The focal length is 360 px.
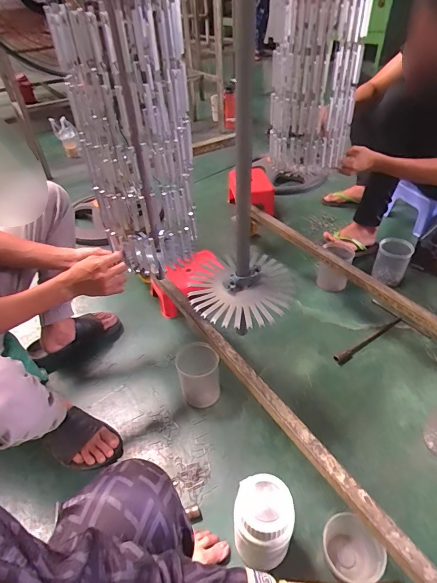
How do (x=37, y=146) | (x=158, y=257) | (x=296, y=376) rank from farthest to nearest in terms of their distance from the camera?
(x=37, y=146) → (x=296, y=376) → (x=158, y=257)

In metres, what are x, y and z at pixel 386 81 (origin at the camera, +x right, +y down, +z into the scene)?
(0.606, -0.755, 1.291)

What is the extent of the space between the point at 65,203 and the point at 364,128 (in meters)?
1.020

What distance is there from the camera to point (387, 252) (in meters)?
1.198

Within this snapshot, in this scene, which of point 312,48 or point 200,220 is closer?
point 312,48

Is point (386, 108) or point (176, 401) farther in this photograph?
point (386, 108)

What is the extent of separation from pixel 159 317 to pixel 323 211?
948 millimetres

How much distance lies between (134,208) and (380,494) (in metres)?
0.864

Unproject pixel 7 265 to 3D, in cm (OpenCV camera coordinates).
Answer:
(-50.2, -6.3, 85.4)

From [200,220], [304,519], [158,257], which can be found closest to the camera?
[304,519]

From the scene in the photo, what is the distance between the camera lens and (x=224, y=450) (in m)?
0.822

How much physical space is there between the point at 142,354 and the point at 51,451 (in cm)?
33.8

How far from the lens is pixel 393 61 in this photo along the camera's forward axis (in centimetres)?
126.9

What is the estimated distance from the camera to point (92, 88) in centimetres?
56.6

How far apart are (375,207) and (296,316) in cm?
52.5

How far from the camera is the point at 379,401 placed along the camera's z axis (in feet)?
2.907

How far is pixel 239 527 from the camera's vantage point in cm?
55.5

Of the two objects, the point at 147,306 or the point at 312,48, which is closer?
the point at 312,48

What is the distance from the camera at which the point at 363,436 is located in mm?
837

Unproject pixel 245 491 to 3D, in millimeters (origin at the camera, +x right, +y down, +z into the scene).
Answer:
(44, 324, 580)

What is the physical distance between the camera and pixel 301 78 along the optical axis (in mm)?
920

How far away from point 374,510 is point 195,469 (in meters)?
0.372

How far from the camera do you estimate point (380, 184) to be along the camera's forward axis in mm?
1256
